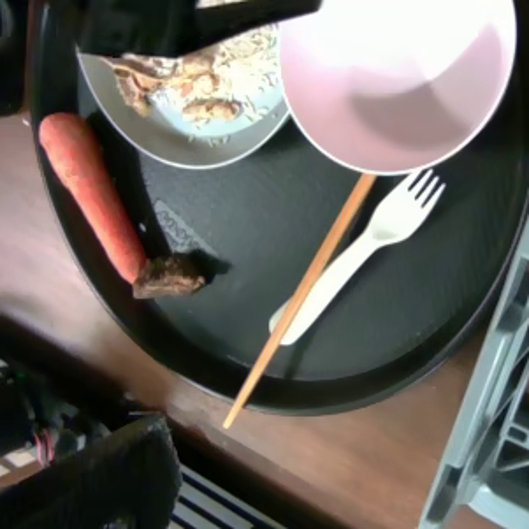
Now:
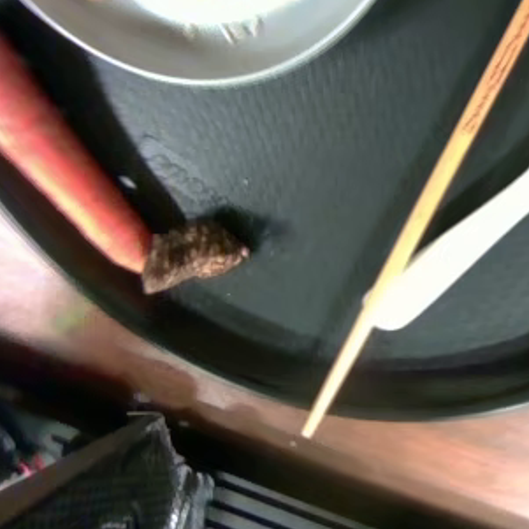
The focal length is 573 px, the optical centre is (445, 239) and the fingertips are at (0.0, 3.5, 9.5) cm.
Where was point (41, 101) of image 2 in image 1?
[102, 171]
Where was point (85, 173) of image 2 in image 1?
[116, 216]
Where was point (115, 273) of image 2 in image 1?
[122, 288]
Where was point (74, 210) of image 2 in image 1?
[103, 237]
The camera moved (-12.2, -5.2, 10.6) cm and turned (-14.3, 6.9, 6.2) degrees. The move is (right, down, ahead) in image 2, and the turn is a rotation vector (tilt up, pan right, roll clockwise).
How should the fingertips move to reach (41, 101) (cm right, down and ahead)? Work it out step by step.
In image 1: (102, 171)
Lens distortion: small
Corrected for the turn = (102, 171) rotated by (14.3, -6.9, -6.2) degrees = (-39, 54)
Disparity in x = -39 - 41 = -80 px
Pixels from centre = -39 - 445 = -484 px
Depth = (focal length × move right - pixels from centre × move ahead) / disparity = (573 × (-12.2) - (-484) × 10.6) / (-80) = (-6990.6 - (-5130.4)) / (-80) = -1860.2 / (-80) = 23.3 cm
Right of the camera ≈ -16.7 cm
Down from the camera ≈ -5.7 cm
From the fingertips = (right, down, depth) - fingertips = (-16.7, -5.7, 23.3) - (0.0, 3.5, 9.5) = (-16.7, -9.2, 13.8) cm
If I closed now, would that point be between the fingertips? no
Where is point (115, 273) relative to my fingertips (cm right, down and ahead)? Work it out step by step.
In image 1: (122, 288)
Lens distortion: small
Corrected for the turn = (122, 288) rotated by (14.3, -6.9, -6.2) degrees = (23, 184)
Disparity in x = 23 - 115 = -92 px
Pixels from centre = 23 - 445 = -422 px
Depth = (focal length × move right - pixels from centre × move ahead) / disparity = (573 × (-12.2) - (-422) × 10.6) / (-92) = (-6990.6 - (-4473.2)) / (-92) = -2517.4 / (-92) = 27.4 cm
Right of the camera = (x - centre x) × depth / focal length = (115 - 445) × 27.4 / 573 = -15.8 cm
Down from the camera = (y - centre y) × depth / focal length = (273 - 239) × 27.4 / 573 = 1.6 cm
From the fingertips = (right, down, depth) - fingertips = (-15.8, 1.6, 27.4) - (0.0, 3.5, 9.5) = (-15.8, -1.9, 17.9) cm
If I closed now, would that point be between the fingertips? no
